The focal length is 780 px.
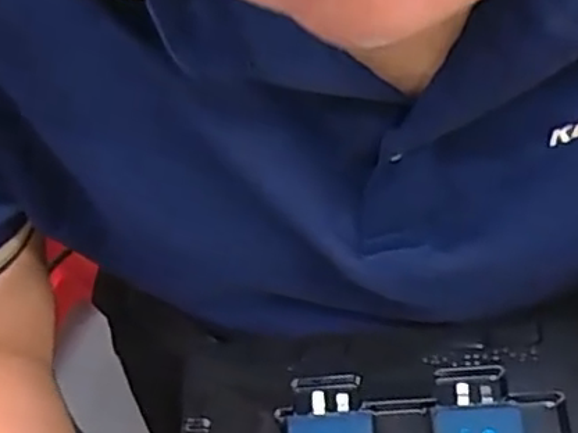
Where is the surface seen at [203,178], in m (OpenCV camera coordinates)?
(-0.030, -0.013, 0.274)

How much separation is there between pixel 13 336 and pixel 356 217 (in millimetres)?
175

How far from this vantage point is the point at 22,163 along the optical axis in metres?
0.280

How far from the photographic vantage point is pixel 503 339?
403 mm

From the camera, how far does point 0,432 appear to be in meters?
0.331

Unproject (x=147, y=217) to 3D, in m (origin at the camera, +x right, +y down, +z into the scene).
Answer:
(-0.055, 0.001, 0.301)

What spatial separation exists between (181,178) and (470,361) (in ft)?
0.649

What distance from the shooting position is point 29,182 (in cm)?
29.0

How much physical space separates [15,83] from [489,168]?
0.535 ft

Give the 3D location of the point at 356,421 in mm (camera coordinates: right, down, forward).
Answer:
(34, 105, 388)

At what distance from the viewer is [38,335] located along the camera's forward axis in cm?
38.0

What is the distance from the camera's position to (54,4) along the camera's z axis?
0.238 metres

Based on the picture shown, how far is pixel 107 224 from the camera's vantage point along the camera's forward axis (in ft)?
1.025

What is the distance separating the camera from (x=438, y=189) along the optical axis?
28.8cm

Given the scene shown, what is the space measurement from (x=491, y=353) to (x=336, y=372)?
0.079m

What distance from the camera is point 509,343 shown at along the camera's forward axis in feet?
1.318
